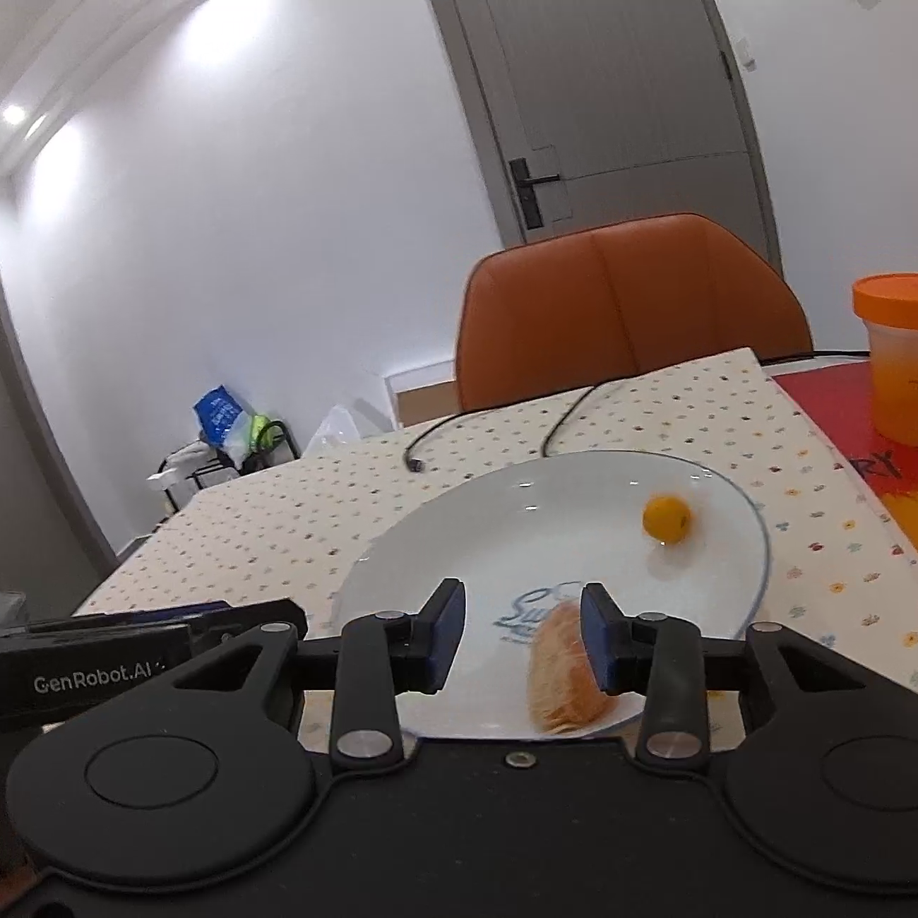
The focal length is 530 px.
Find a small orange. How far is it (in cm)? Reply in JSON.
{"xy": [668, 517], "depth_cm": 26.1}
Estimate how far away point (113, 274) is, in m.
1.695
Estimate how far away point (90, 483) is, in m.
2.146
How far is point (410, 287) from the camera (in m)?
1.689
